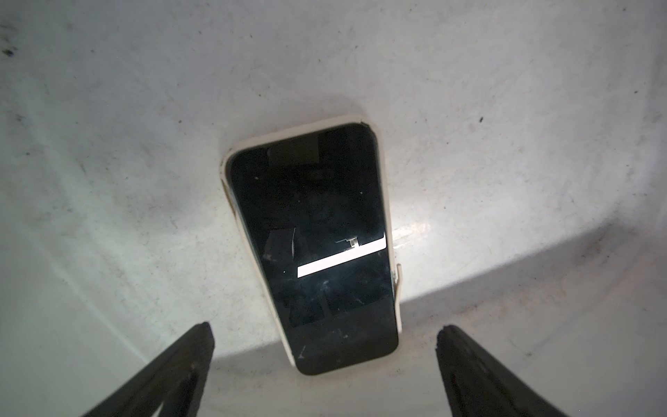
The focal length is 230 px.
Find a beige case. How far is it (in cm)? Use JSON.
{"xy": [311, 128], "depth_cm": 11.4}
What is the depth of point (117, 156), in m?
0.110
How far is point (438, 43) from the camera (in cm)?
10.7
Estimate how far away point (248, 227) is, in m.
0.125
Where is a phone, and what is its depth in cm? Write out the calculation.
Pixel: (304, 183)
Endpoints: (255, 264), (390, 228)
Size in pixels = √((390 - 255)² + (264 - 228)²) = 140 px
Physical size ≈ 8.0 cm
Depth = focal length × physical size / size in pixels = 230 × 8.0 / 140 = 13.1 cm
